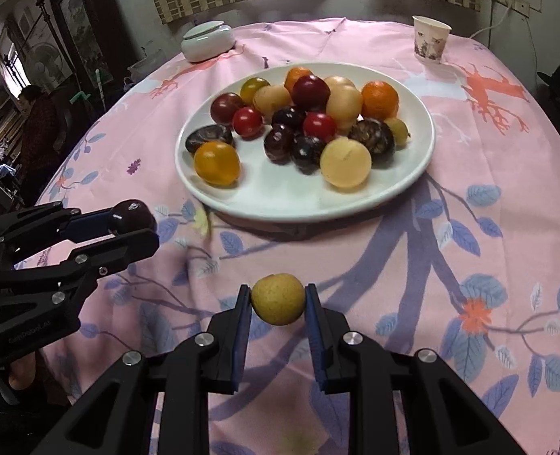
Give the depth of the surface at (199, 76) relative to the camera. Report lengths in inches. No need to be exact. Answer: approx. 16 in
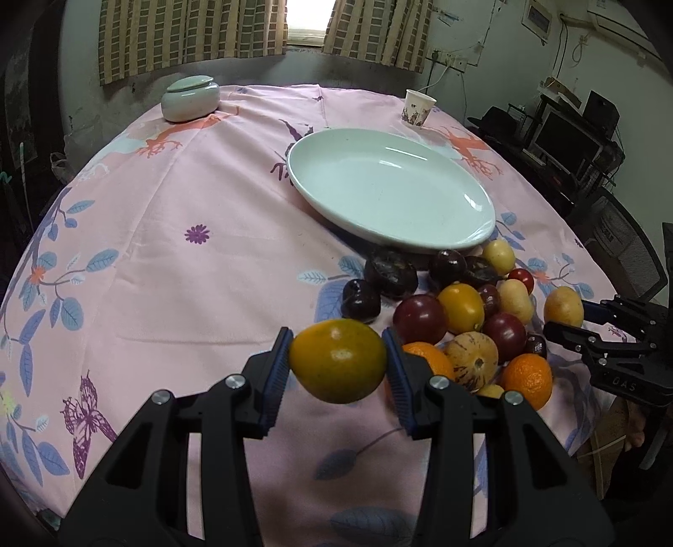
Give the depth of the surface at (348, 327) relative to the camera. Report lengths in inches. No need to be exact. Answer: approx. 4 in
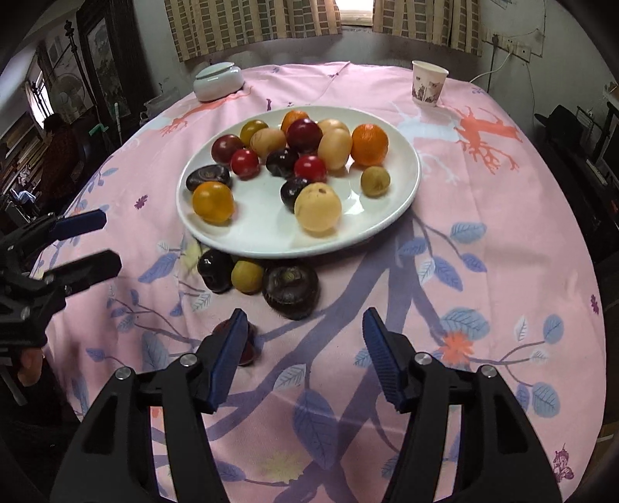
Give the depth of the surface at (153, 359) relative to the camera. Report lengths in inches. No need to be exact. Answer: approx. 6 in
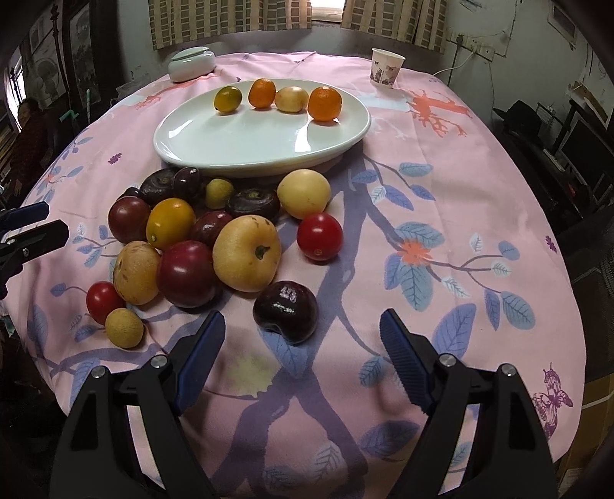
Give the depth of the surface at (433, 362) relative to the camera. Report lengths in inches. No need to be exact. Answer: approx. 3 in
